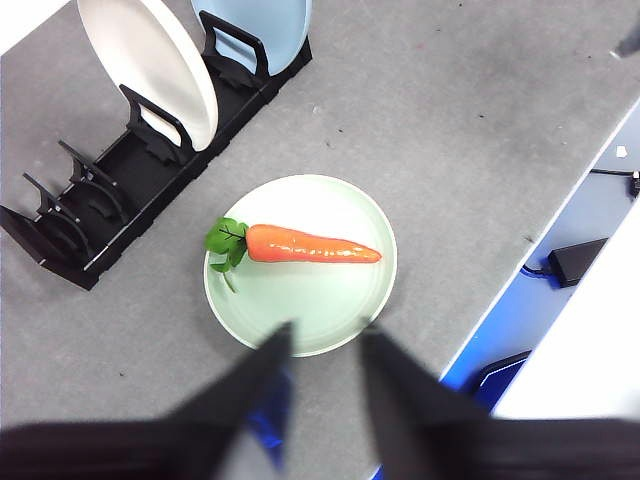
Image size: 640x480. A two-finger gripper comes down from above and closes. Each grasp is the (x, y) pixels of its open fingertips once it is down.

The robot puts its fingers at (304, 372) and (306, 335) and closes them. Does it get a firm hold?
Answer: Yes

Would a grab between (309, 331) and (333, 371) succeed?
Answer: Yes

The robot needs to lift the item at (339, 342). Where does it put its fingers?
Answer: [[287, 359], [372, 333]]

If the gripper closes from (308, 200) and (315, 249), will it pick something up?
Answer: No

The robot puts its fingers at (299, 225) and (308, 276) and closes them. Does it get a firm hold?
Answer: Yes

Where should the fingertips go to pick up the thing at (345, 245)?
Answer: [[290, 225], [304, 274]]

